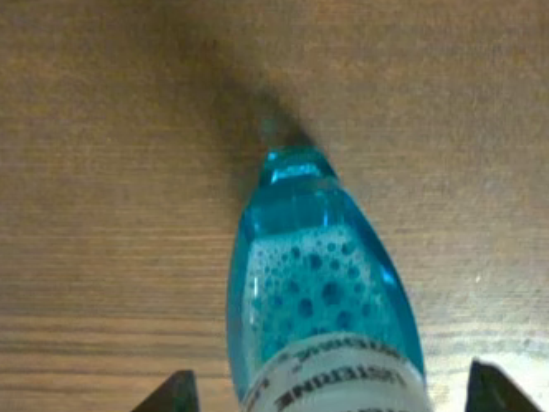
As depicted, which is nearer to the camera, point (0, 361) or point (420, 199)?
point (420, 199)

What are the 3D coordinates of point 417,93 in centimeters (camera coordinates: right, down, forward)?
(6.0, -4.7, 22.1)

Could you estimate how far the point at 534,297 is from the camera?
23.5 centimetres

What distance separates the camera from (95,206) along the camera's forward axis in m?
0.236

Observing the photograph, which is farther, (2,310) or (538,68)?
(2,310)

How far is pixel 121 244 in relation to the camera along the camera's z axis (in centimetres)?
23.8

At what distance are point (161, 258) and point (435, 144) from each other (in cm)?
12.9

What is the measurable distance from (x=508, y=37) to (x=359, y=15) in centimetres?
6.3

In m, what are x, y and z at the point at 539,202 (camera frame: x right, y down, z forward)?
(0.117, -0.001, 0.227)

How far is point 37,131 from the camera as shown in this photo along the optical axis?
0.231 meters

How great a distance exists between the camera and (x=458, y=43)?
0.711 ft

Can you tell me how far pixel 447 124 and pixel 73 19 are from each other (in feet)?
0.524

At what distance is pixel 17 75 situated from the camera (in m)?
0.227

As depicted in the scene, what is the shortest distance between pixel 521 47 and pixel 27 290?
0.778 ft

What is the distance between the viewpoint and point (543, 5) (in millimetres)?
212

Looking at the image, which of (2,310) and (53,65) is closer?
(53,65)

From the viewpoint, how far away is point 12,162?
234 millimetres

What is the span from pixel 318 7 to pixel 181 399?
0.175 m

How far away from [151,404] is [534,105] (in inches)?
7.99

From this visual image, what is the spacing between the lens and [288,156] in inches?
8.61

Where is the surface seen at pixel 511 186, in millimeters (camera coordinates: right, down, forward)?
(104, -9, 226)
